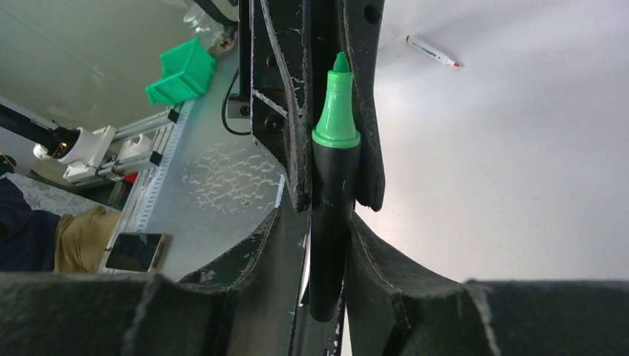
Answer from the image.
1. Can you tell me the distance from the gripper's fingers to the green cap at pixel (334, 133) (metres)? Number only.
0.060
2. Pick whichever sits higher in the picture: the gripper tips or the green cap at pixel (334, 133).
the green cap at pixel (334, 133)
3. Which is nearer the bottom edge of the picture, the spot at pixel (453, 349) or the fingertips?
the spot at pixel (453, 349)
